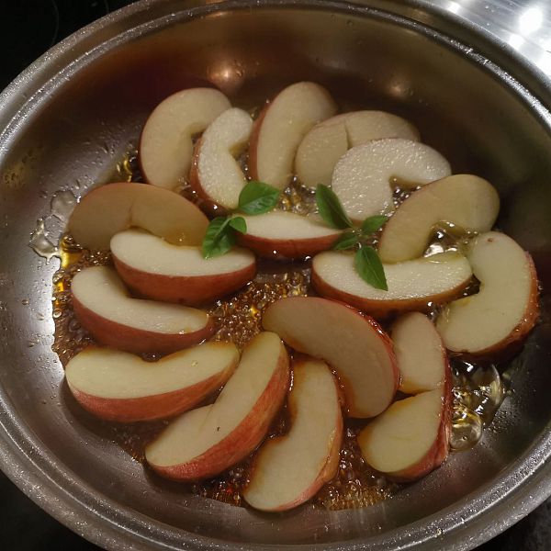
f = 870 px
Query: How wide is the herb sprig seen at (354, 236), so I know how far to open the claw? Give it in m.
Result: 0.027 metres.
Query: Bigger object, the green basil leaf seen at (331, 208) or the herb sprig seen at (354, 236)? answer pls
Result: The herb sprig.
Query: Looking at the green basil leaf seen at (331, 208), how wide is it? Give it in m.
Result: 0.011 metres.
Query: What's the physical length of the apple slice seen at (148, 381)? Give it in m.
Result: 0.068 metres.
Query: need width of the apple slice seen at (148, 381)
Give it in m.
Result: 0.024 metres.
